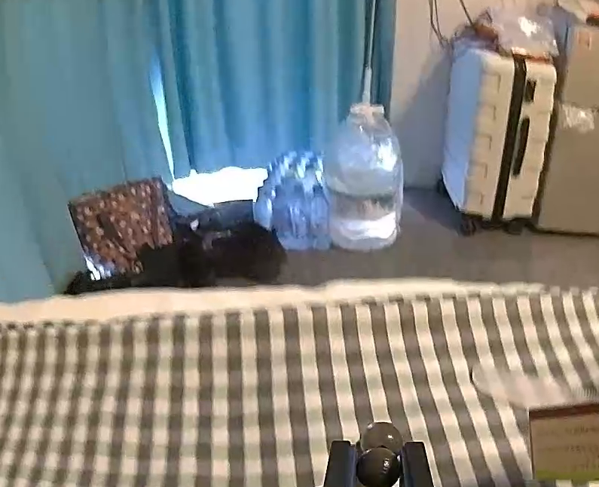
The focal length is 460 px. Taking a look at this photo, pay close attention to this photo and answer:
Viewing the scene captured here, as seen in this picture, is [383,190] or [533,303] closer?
[533,303]

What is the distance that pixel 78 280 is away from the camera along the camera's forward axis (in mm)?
1307

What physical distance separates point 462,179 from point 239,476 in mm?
1482

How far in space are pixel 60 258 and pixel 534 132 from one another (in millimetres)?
1513

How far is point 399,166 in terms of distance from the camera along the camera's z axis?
1.397m

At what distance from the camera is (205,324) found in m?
0.306

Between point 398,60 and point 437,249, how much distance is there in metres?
0.771

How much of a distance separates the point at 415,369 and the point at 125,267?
1315mm

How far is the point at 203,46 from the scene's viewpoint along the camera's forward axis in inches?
69.01

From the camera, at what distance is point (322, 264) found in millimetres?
1437

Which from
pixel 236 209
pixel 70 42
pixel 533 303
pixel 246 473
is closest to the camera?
pixel 246 473

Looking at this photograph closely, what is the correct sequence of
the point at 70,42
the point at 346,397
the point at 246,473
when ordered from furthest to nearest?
the point at 70,42, the point at 346,397, the point at 246,473

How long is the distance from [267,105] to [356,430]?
1.780 m

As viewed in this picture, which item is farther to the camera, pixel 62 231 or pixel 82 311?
pixel 62 231

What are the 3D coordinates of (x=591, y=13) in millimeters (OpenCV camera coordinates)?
(1051, -967, 1386)

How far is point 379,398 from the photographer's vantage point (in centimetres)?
25.5

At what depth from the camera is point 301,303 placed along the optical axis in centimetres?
31.8

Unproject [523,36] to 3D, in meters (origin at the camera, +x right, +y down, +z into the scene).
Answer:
(0.681, -0.715, 1.289)

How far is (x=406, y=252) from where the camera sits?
4.848ft

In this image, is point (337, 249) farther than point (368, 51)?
No

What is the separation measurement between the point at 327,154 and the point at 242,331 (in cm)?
119.6

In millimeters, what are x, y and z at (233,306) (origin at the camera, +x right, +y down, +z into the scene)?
(-48, 44, 331)

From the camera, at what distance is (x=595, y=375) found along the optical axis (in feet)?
0.827
